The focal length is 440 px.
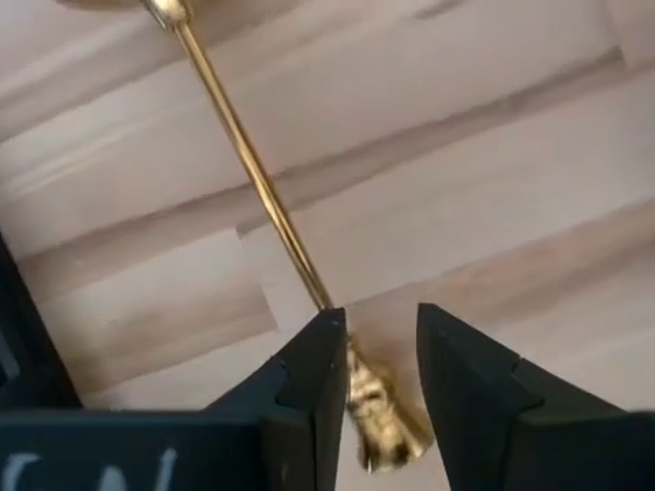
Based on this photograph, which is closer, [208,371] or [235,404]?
[235,404]

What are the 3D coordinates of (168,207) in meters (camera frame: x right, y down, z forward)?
(-0.064, -0.015, 0.180)

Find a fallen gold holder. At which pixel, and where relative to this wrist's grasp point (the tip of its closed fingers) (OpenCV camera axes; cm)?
[269,199], offset (-3.6, -3.8, 6.2)

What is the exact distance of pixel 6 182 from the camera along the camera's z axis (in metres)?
0.189

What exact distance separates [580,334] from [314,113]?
130 mm

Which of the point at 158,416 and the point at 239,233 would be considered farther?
the point at 239,233

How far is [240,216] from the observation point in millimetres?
176

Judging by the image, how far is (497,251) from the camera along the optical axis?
162 millimetres

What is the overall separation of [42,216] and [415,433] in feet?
0.582

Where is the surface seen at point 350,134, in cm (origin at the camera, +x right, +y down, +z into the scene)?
(0.8, -4.1, 16.4)

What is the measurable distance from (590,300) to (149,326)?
176mm

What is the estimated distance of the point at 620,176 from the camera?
0.153 metres

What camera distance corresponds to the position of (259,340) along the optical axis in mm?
183

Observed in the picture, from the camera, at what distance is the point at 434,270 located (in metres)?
0.167

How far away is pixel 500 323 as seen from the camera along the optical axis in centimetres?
16.6

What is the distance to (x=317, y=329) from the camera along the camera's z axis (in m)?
0.089

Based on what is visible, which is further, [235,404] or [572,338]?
[572,338]

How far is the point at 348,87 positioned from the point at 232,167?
5.3 centimetres
